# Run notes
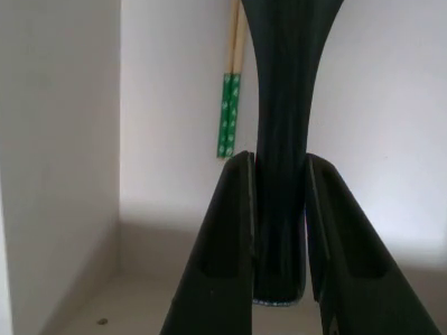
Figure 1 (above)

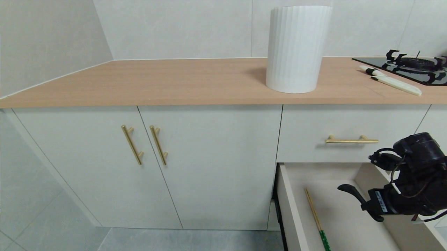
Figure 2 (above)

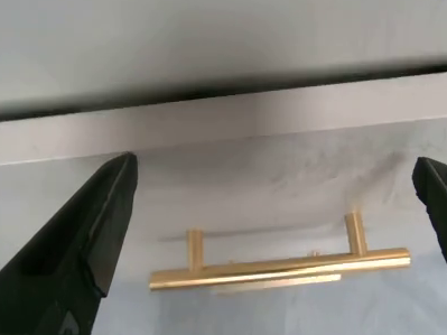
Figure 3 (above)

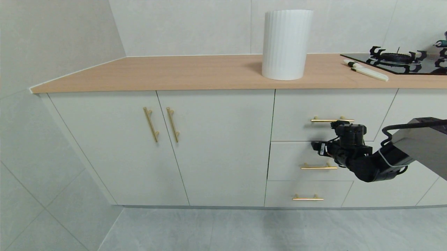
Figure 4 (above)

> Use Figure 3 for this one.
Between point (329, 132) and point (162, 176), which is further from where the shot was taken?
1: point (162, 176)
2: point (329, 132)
1
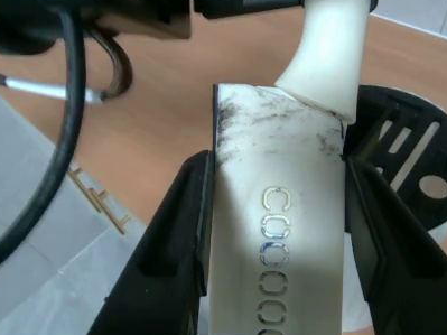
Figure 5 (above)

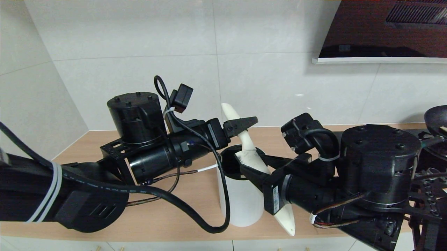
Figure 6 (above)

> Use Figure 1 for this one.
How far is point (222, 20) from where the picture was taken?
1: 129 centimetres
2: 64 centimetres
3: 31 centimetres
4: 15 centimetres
3
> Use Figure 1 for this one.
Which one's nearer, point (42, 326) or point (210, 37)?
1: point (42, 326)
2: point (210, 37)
1
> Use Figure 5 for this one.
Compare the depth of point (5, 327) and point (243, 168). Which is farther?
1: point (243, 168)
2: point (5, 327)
2
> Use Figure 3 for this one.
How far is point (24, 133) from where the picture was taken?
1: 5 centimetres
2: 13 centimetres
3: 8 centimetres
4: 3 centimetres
2
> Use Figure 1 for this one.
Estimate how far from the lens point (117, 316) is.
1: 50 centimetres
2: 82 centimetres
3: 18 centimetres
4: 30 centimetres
4
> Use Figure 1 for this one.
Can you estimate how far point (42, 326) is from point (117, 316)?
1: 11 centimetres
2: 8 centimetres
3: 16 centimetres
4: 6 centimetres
4
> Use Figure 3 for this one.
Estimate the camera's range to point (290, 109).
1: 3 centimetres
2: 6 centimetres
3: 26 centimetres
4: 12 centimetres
4
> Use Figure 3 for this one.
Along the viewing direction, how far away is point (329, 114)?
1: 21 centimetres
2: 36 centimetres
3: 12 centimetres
3
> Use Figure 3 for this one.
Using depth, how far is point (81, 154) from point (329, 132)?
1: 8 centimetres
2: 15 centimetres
1
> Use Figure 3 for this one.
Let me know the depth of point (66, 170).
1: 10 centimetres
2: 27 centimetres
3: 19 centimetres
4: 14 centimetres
4
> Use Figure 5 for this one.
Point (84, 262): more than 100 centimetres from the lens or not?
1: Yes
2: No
1
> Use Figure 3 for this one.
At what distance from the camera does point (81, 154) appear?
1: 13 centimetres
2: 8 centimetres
1
